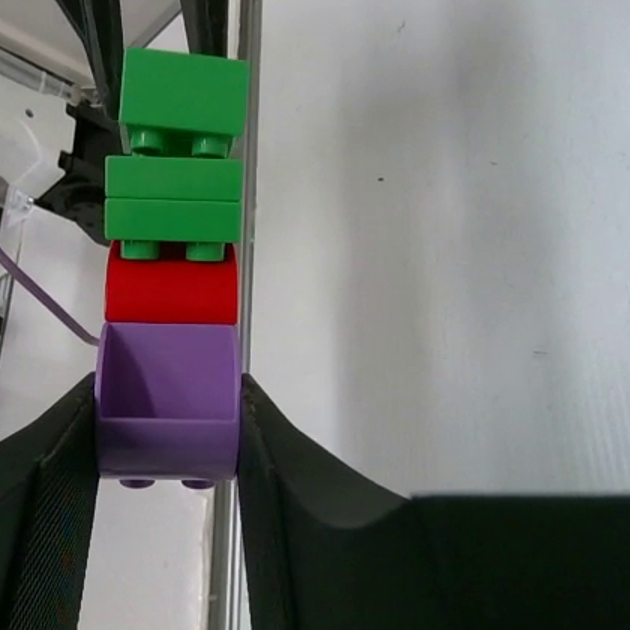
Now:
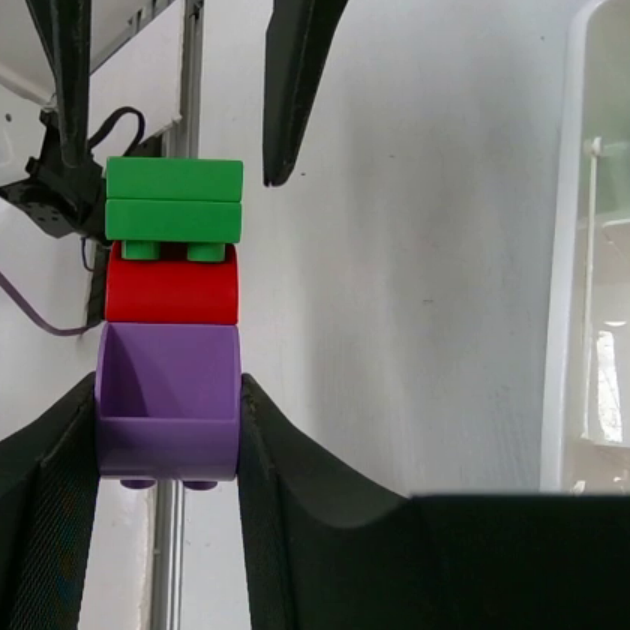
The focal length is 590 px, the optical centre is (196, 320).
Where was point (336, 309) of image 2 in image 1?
[422, 350]
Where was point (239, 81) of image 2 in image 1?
[304, 61]
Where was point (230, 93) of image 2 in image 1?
[294, 76]
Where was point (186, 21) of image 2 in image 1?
out of view
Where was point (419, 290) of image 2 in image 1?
[529, 337]
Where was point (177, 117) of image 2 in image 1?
hidden
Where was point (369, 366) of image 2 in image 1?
[463, 426]
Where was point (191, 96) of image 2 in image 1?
[249, 78]
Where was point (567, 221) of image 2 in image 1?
out of view
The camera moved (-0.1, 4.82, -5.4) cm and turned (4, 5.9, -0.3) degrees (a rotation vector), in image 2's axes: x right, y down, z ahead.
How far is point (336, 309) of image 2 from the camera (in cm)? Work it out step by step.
Same point in image 1: (422, 350)
Lens distortion: small
Corrected for the turn = (422, 350) rotated by (-4, -5.9, 0.3) degrees = (356, 391)
Shift in y = 391 - 309 = 82 px
Pixels from centre = 391 - 320 = 71 px
Depth = (focal length * move down - pixels from centre * move ahead) / shift = (590 * 4.82 - 71 * (-5.4)) / 82 = (2843.8 - (-383.4)) / 82 = 3227.2 / 82 = 39.4 cm
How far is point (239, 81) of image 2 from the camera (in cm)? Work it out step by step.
Same point in image 1: (304, 61)
Lens distortion: small
Corrected for the turn = (304, 61) rotated by (-4, -5.9, 0.3) degrees = (241, 112)
Shift in y = 112 - 81 = 31 px
Pixels from centre = 112 - 320 = -208 px
Depth = (focal length * move down - pixels from centre * move ahead) / shift = (590 * 4.82 - (-208) * (-5.4)) / 31 = (2843.8 - 1123.2) / 31 = 1720.6 / 31 = 55.5 cm
